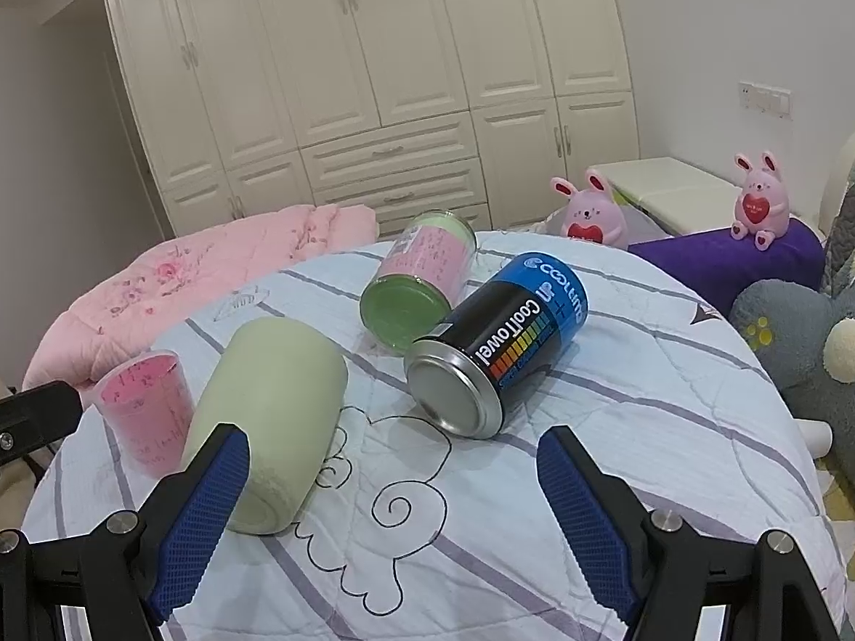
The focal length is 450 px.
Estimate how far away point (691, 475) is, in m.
0.167
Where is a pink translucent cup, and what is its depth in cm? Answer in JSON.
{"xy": [142, 399], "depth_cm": 22.9}
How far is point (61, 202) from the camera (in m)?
2.294
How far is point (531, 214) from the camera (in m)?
2.037
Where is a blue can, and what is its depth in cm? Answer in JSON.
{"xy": [513, 327], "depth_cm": 22.5}
